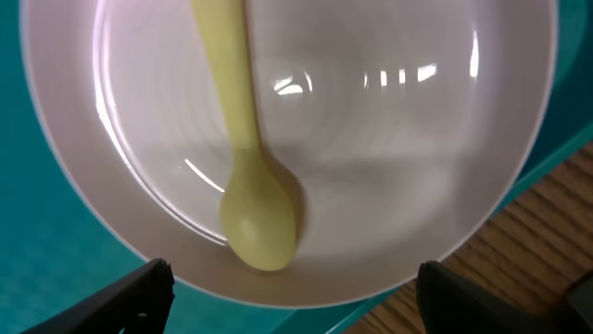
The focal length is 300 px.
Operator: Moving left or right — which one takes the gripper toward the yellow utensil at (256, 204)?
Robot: left
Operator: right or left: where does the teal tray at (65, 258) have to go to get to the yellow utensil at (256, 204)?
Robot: right
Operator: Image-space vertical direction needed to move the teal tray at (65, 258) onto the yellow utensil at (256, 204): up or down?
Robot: up
